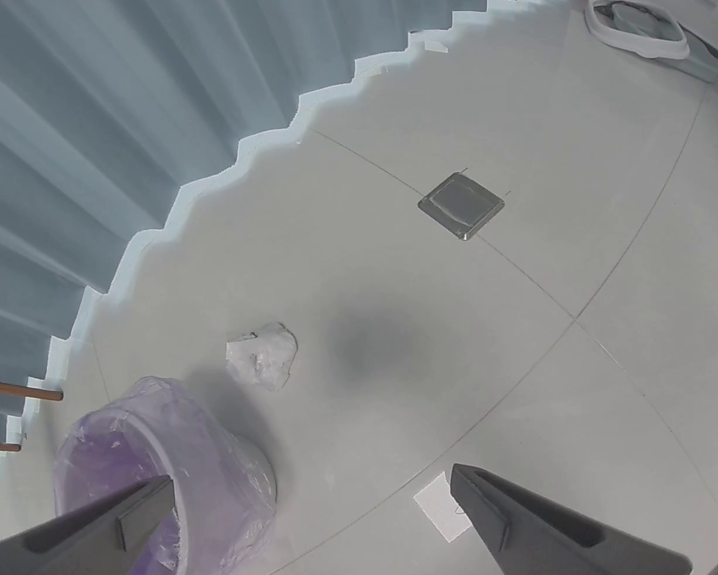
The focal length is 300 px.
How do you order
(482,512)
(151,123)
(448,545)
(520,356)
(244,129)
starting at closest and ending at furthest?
1. (482,512)
2. (448,545)
3. (520,356)
4. (151,123)
5. (244,129)

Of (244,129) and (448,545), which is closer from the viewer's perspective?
(448,545)

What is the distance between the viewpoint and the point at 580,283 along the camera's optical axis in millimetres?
445

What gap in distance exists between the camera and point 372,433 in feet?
1.345

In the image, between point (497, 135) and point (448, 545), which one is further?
point (497, 135)

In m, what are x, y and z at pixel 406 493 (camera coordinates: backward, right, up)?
(-0.364, 0.074, -0.281)

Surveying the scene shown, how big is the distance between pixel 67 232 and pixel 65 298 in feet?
0.673

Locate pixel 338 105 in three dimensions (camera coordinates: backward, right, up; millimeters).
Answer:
(-717, -40, 460)

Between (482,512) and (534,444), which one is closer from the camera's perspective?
(482,512)

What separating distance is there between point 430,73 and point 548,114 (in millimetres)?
305

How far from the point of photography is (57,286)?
544 millimetres

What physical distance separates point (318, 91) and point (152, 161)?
466 mm

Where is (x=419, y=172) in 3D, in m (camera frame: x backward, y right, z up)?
(-0.596, 0.121, 0.228)

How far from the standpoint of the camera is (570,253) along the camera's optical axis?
470 millimetres

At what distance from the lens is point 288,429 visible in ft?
1.419

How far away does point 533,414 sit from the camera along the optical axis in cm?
38.0

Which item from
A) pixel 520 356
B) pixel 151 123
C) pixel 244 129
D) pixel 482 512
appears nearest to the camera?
pixel 482 512

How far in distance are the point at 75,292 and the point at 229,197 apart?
499mm

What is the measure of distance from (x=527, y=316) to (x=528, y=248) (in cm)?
12.1

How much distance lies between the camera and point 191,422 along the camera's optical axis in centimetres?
28.0

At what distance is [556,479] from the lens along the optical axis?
33.4 cm

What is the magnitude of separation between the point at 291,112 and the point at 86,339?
2.574ft

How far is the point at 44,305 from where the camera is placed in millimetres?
509
